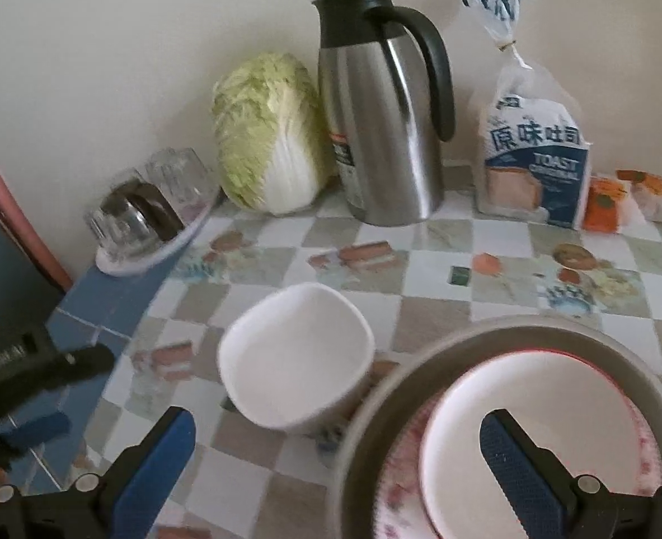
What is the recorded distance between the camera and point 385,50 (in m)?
0.278

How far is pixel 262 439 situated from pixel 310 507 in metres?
0.072

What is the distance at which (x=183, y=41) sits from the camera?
0.439 m

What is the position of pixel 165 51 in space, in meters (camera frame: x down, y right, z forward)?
(-0.386, -0.281, 0.457)

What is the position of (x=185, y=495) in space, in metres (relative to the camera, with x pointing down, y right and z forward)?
(0.187, -0.126, 0.226)

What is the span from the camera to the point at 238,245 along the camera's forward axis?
0.446 metres

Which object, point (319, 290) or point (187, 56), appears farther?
point (187, 56)

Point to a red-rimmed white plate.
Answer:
(469, 451)

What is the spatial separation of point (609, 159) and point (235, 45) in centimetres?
58.4

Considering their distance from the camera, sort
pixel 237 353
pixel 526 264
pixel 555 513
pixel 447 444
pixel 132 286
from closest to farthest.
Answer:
pixel 555 513
pixel 447 444
pixel 237 353
pixel 526 264
pixel 132 286

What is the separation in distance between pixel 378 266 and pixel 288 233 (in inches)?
5.39

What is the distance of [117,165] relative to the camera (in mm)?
684

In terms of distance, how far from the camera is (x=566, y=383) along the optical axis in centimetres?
14.4

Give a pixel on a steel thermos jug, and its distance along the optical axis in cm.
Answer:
(384, 110), 31.5 cm

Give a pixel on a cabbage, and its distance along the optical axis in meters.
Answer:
(267,133), 0.355 meters

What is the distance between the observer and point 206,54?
1.488 ft

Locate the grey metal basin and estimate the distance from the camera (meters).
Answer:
(513, 339), 0.200 meters

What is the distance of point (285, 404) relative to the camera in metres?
0.252

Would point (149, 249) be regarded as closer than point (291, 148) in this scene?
No

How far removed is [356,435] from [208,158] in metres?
0.588

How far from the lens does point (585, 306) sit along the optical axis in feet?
0.842
